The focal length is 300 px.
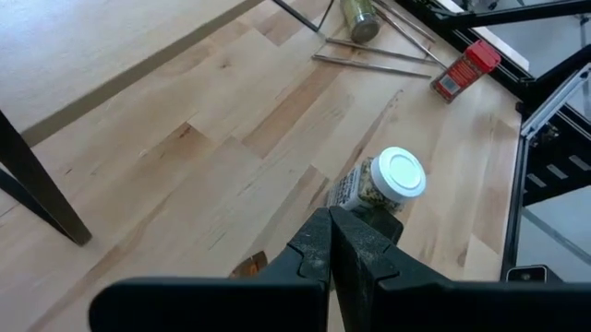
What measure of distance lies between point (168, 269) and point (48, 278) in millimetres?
80

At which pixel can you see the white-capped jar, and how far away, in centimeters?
[392, 180], 23.1 centimeters

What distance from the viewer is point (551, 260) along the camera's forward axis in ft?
5.571

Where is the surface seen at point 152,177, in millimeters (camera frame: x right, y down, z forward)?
(-133, 8, 273)

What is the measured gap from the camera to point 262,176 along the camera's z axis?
314mm

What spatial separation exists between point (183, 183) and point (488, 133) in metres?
0.497

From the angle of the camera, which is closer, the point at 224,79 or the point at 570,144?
the point at 224,79

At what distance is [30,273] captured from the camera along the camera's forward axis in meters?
0.212

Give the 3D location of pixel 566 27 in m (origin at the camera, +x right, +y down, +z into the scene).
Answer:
(3.184, -1.677, 3.511)

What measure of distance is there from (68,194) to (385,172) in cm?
25.6

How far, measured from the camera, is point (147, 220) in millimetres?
255

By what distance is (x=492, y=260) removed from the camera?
1.242 feet

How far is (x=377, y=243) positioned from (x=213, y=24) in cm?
17.2

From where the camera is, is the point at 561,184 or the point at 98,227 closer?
the point at 98,227

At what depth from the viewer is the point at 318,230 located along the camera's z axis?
83 mm

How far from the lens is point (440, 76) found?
487mm

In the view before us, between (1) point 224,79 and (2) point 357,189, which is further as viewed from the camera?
(1) point 224,79

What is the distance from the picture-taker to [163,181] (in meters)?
0.275
